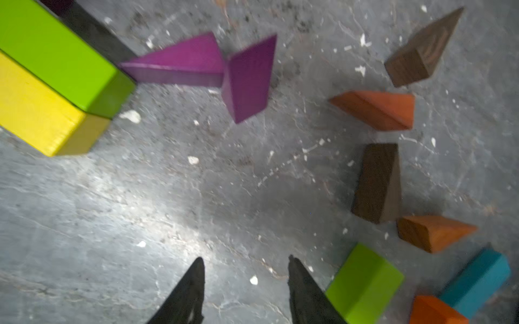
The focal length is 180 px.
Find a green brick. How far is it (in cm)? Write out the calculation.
Pixel: (38, 42)
Edge pixels: (40, 79), (75, 34)
Span in pixels = √((75 - 40)² + (79 - 34)²) = 57 px
Real span ≈ 2.8 cm
Depth = focal length · real span / span in pixels = 180 · 2.8 / 57 = 8.8 cm
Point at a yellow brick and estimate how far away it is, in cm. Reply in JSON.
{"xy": [38, 115], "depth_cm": 9.6}
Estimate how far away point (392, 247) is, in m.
0.191
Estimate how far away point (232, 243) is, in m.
0.153
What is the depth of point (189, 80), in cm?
12.5
